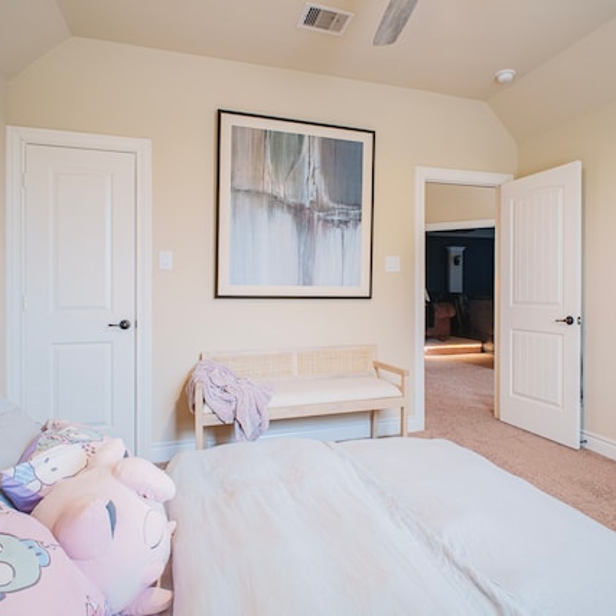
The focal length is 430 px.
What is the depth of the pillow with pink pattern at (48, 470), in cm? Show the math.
Edges: (88, 427), (14, 508)
True span ≈ 24.5 cm
Span in pixels = sqrt((88 - 14)^2 + (508 - 427)^2) = 110 px
Depth = focal length * true span / span in pixels = 430 * 24.5 / 110 = 95.8 cm
